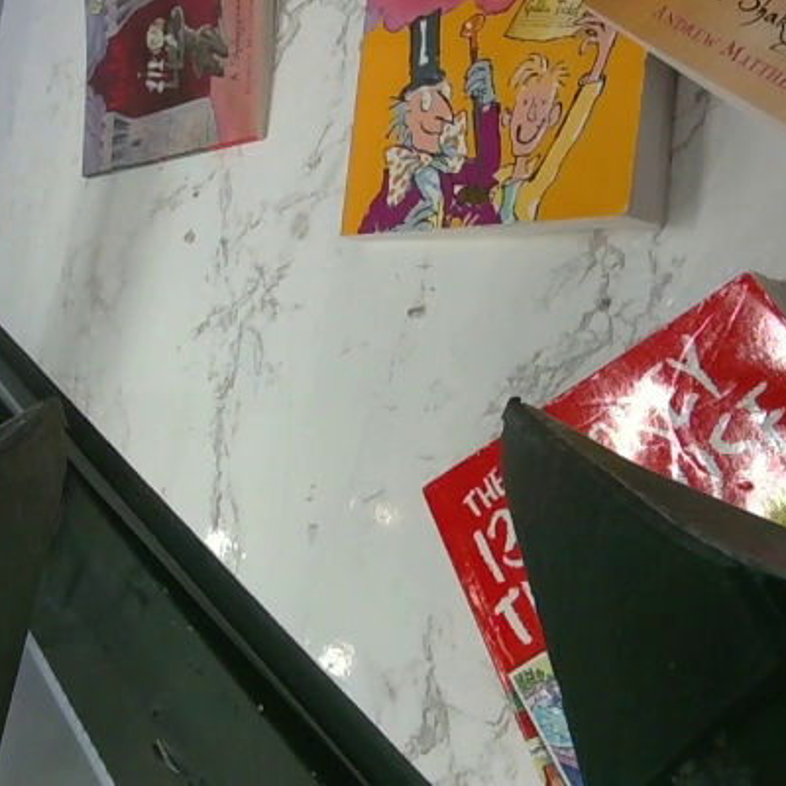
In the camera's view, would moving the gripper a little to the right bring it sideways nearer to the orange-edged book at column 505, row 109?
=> Yes
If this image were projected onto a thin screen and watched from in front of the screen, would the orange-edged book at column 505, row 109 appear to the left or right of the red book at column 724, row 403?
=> Left
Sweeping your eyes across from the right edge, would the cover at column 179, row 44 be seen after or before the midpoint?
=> After
